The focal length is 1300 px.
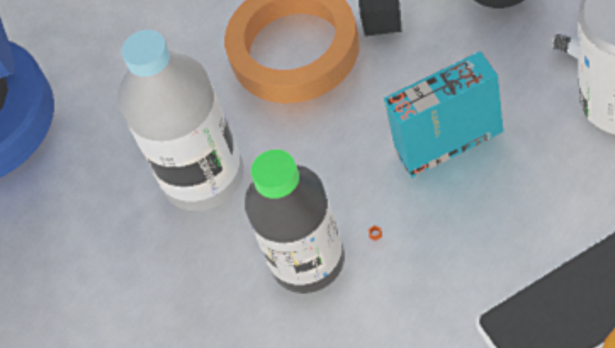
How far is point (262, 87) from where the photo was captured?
3.408 feet

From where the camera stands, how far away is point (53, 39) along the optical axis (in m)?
1.128

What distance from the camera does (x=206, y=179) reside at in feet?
3.206

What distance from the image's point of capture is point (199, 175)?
971 millimetres

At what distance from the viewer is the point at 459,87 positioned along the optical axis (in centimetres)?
93.4

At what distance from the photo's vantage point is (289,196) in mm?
870

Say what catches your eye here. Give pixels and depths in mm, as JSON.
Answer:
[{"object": "phone", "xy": [580, 306], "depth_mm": 902}, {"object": "bottle", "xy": [179, 124], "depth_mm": 915}]

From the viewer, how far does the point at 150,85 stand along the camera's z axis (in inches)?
35.44

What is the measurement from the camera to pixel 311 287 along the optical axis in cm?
94.9
